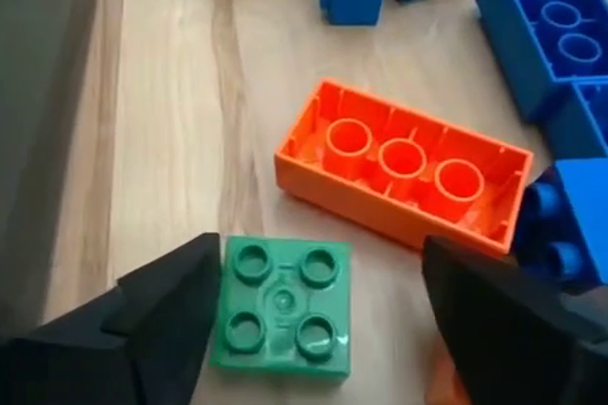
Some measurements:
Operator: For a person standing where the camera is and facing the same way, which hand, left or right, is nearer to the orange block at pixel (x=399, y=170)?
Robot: right
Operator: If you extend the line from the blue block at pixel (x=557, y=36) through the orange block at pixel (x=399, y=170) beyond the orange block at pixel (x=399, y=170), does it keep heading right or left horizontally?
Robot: left
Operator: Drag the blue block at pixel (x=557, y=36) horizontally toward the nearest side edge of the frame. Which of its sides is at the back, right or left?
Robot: left
